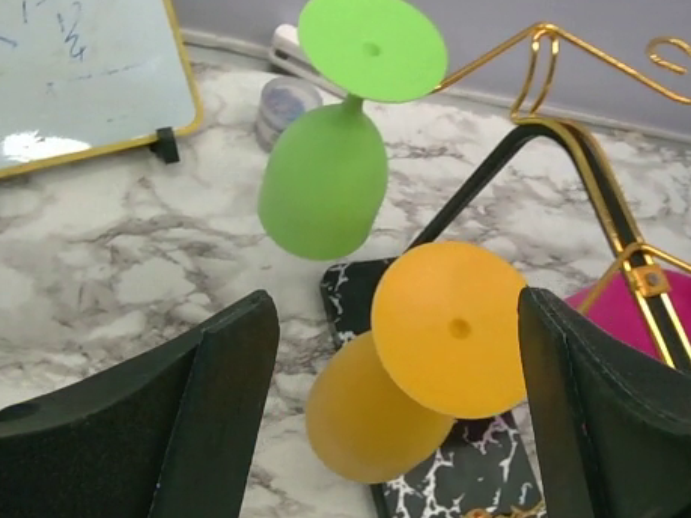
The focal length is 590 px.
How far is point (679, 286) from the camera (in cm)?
37.2
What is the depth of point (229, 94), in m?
0.599
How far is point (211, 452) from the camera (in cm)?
10.1
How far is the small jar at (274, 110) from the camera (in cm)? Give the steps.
True span ≈ 6.8 cm
Edges: (256, 127), (308, 81)
Span in the image = √((308 − 256)² + (127 − 81)²) = 69 px
Depth = focal length × true span ÷ span in the image = 590 × 6.8 ÷ 69 = 58.1 cm
